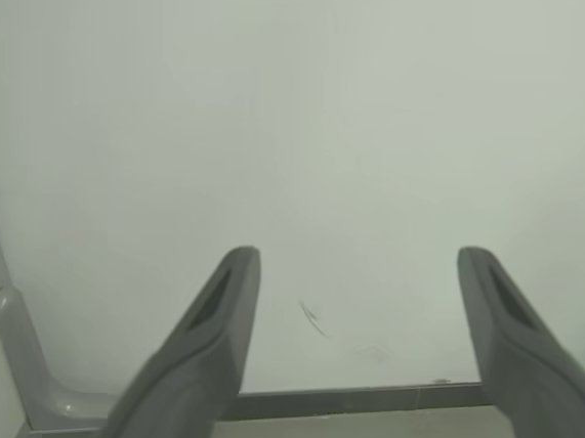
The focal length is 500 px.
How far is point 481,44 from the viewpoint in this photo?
46.5 cm

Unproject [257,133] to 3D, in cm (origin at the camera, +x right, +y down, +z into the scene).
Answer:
(-3.4, -8.7, 51.4)

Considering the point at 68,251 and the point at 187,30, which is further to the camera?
the point at 68,251

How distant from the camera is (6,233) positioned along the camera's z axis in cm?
56.6

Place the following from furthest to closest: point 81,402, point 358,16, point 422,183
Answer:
point 81,402, point 422,183, point 358,16

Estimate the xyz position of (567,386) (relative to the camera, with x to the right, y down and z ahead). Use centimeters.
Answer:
(4.1, 2.5, 7.0)

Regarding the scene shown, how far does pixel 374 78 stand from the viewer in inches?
19.08

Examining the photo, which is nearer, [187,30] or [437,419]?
[187,30]

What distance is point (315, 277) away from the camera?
1.965 ft

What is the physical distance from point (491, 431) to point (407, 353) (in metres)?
0.16

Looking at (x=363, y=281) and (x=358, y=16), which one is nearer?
(x=358, y=16)

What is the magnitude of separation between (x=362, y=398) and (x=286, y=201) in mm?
317

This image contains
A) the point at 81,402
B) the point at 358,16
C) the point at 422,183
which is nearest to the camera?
the point at 358,16

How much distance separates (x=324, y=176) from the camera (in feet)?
1.76

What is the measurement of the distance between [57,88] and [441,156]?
38.2 centimetres

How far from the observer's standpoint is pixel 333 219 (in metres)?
0.56

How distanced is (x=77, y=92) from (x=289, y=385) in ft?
1.43

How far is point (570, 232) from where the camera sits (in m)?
0.57

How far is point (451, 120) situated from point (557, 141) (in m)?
0.13

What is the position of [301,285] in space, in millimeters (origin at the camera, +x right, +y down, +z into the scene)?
(13, 78, 603)

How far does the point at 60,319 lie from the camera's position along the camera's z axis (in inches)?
24.43

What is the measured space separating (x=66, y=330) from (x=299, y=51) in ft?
1.38

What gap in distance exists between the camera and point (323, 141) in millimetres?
518
